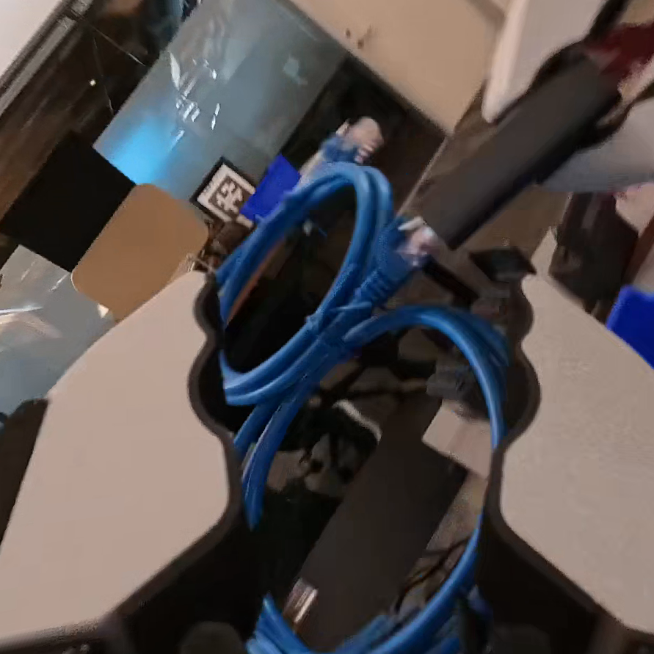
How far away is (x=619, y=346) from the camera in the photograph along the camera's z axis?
0.099m

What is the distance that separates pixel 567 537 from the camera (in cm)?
6.9

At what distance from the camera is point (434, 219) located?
6.30 inches

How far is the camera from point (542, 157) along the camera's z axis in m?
0.153

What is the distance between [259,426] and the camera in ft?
0.668

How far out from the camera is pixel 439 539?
22.19 inches

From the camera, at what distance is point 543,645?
58 millimetres

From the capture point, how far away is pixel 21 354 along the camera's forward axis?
3647 mm

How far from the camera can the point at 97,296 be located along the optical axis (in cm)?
157.1
